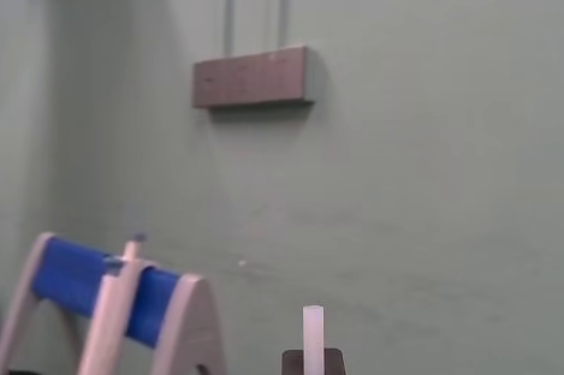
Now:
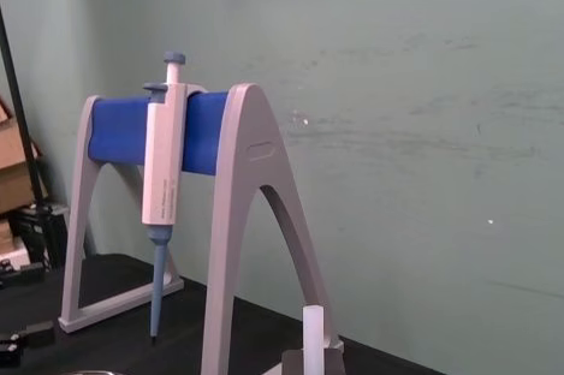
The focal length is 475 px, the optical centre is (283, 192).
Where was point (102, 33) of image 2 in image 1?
[60, 135]
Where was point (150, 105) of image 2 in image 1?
[106, 276]
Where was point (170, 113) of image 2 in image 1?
[123, 287]
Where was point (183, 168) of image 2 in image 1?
[126, 334]
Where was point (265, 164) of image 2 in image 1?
[202, 346]
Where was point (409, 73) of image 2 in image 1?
[338, 242]
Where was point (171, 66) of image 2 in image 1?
[130, 243]
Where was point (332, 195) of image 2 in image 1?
[257, 335]
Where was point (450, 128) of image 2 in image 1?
[368, 296]
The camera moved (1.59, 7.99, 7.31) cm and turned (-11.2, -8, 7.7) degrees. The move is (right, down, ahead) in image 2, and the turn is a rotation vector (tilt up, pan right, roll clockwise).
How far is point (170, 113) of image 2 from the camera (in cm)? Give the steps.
Match in image 1: (123, 287)
Lens distortion: small
Without the rotation = (123, 287) rotated by (11.2, 8, -7.7) degrees = (204, 206)
Shift in y = 206 − 113 = 93 px
Pixels from centre = 206 − 192 = 14 px
Depth = (focal length × move down − pixels from centre × move ahead) ÷ shift = (475 × 7.99 − 14 × 7.31) ÷ 93 = (3795.25 − 102.34) ÷ 93 = 3692.91 ÷ 93 = 39.7 cm
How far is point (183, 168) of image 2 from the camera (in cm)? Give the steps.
Match in image 1: (126, 334)
Lens distortion: small
Without the rotation = (126, 334) rotated by (11.2, 8, -7.7) degrees = (214, 248)
Shift in y = 248 − 168 = 80 px
Pixels from centre = 248 − 192 = 56 px
Depth = (focal length × move down − pixels from centre × move ahead) ÷ shift = (475 × 7.99 − 56 × 7.31) ÷ 80 = (3795.25 − 409.36) ÷ 80 = 3385.89 ÷ 80 = 42.3 cm
